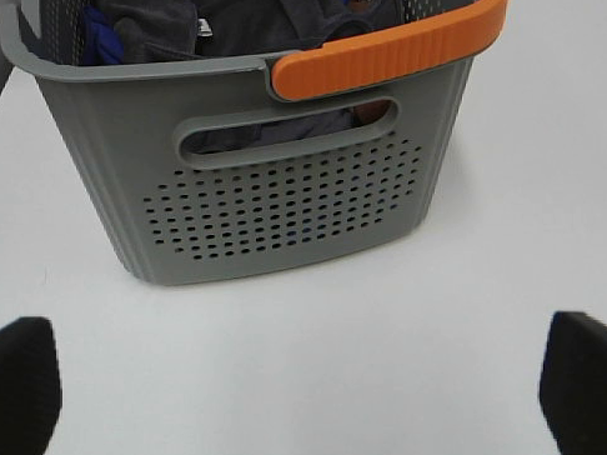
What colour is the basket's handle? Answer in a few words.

Bright orange

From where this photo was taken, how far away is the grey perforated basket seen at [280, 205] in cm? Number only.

37.0

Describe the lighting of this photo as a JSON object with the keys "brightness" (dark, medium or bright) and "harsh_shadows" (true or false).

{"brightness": "bright", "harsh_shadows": false}

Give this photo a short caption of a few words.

Basket of dark fabric on white surface

